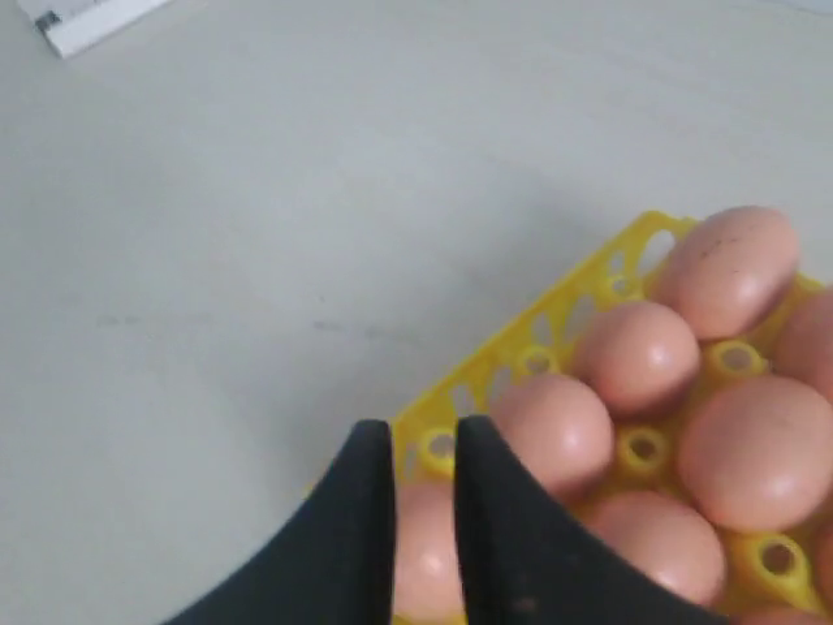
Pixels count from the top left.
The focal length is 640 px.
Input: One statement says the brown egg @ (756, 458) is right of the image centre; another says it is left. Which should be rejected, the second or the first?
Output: the second
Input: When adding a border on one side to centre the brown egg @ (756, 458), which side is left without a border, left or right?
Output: left
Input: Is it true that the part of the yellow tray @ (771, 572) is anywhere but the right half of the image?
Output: no
